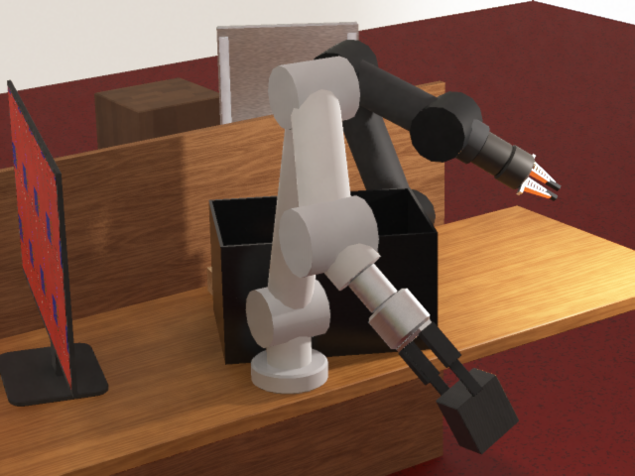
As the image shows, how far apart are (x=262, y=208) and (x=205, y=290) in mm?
250

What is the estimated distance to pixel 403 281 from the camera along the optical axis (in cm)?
297.1

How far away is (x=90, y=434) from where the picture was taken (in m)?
2.727

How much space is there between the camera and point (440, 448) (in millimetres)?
4217

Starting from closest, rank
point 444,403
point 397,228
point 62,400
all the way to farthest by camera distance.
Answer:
point 444,403 < point 62,400 < point 397,228

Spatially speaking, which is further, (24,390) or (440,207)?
(440,207)

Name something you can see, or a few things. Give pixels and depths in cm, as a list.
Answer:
- monitor (45, 278): 282.5 cm

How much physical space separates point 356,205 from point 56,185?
462mm

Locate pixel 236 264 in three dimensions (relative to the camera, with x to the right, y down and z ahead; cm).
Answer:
(-13.9, 4.5, 291.8)

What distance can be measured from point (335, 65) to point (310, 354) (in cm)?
53.4

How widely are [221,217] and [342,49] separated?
0.416 metres

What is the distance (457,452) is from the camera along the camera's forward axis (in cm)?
424.2

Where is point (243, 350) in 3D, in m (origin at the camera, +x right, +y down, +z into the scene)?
(-0.130, 0.198, 2.973)

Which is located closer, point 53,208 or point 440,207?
point 53,208

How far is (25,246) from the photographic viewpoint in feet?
10.104

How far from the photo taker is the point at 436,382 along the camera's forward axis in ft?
8.063

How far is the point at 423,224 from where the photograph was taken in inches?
120.29

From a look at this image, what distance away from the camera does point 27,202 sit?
2.959 metres
